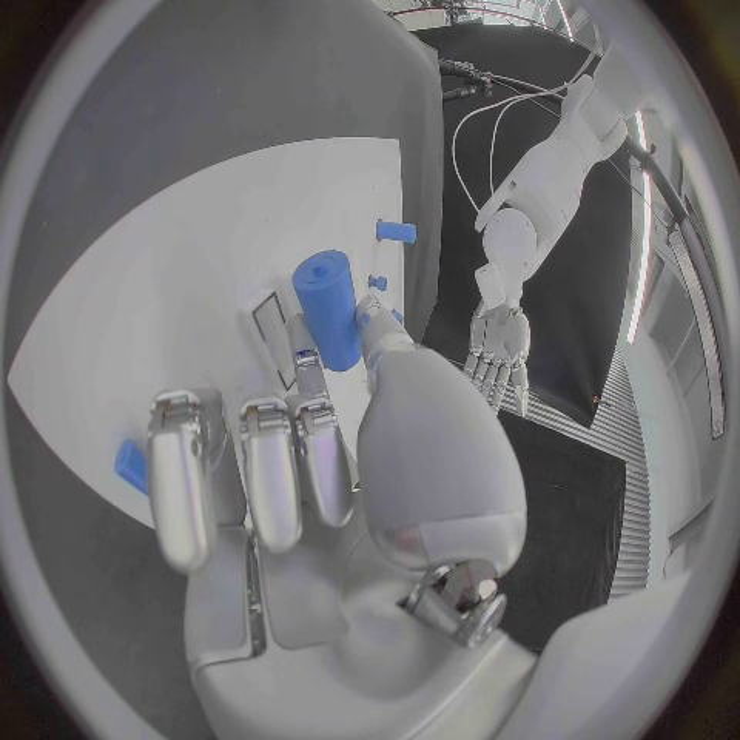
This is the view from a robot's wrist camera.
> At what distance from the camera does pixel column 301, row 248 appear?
~13.8cm.
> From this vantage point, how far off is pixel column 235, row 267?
~9.8cm.
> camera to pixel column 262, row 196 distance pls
~10.1cm.
